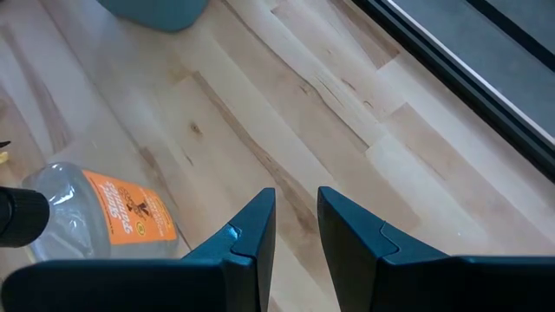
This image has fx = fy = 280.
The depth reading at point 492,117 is 322mm.
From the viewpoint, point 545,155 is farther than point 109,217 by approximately 101mm.
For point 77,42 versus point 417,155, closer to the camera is point 417,155.
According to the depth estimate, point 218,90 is 367mm from the camera.
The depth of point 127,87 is 378mm.
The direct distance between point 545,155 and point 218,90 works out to 385mm.
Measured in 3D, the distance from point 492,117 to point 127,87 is 457mm.
